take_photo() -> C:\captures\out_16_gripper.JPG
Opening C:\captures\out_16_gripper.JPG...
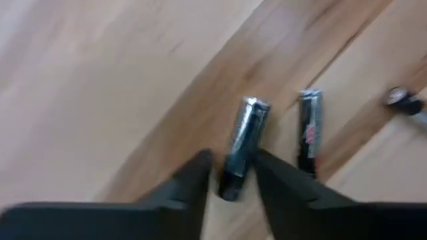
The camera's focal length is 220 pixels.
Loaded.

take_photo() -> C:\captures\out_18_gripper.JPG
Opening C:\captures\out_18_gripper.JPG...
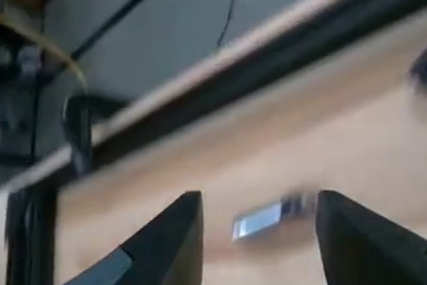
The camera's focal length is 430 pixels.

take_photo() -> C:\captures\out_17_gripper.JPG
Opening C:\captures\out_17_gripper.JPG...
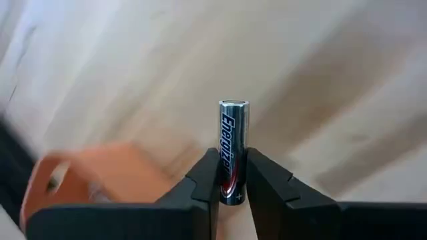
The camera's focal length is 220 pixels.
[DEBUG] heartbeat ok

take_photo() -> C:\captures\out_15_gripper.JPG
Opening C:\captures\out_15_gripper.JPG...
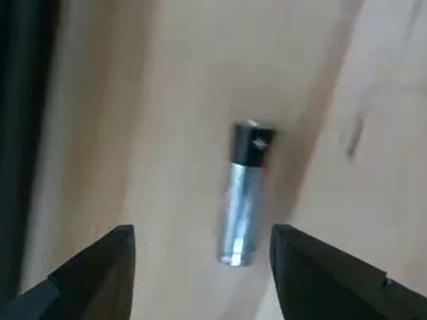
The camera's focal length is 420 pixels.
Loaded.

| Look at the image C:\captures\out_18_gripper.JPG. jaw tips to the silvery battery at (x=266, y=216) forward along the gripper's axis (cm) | 11.1 |
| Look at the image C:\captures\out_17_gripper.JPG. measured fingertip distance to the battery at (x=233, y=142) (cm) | 2.2 |
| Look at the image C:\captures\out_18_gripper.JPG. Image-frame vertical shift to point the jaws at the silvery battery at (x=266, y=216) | down |
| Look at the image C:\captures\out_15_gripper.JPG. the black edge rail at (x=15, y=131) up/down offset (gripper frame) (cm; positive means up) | 1.9 |
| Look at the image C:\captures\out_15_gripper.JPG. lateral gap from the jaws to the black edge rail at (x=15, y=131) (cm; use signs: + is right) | -6.4 |
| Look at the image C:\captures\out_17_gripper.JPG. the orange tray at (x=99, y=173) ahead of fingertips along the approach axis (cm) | 3.1 |
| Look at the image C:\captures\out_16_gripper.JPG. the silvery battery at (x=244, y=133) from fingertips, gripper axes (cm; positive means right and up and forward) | (0.2, 1.9, -1.0) |
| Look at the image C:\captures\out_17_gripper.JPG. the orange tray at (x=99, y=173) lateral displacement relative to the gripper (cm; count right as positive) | -9.0 |
